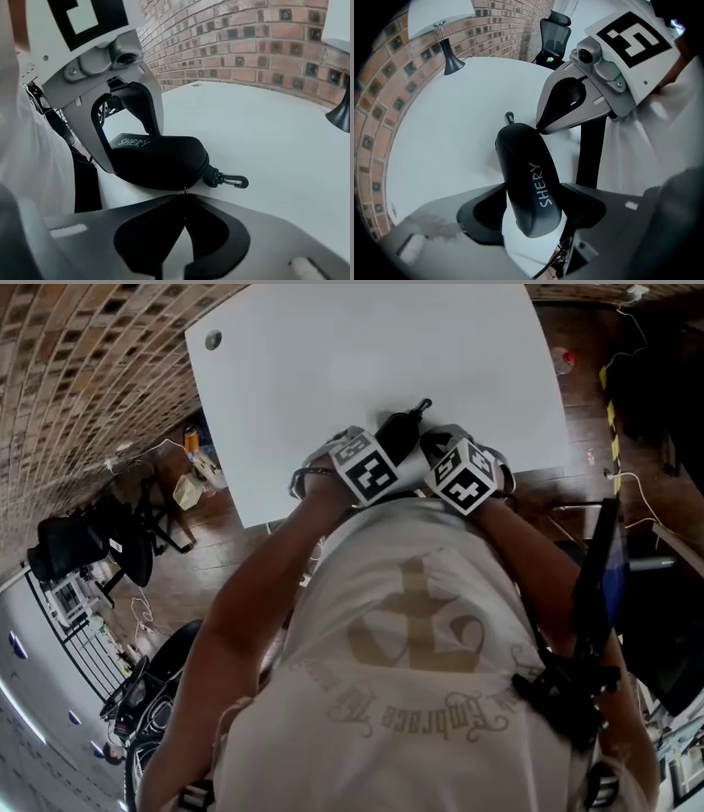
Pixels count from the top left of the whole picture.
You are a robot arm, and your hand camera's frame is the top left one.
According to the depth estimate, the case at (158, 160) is 115 mm from the camera.
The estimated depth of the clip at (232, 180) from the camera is 129 mm.
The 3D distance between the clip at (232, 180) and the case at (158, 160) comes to 97 mm.
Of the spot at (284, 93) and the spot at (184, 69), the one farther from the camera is the spot at (184, 69).
